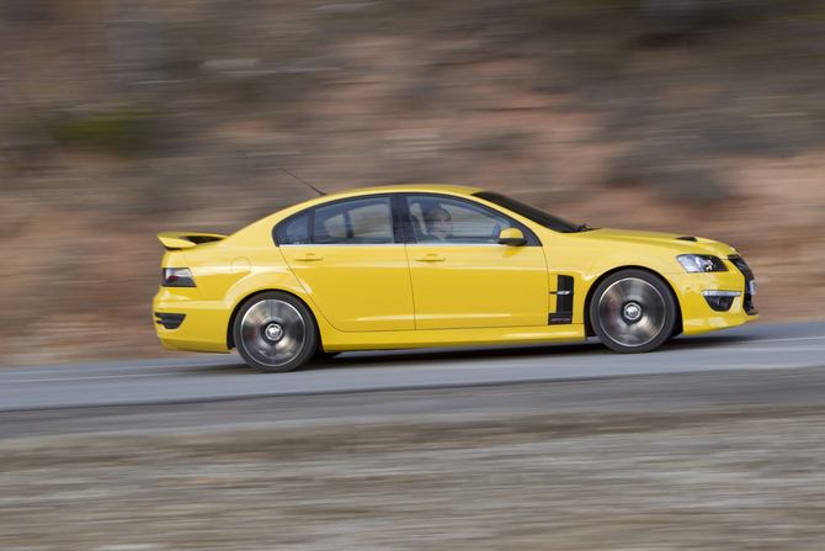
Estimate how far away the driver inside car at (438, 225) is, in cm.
1715.6
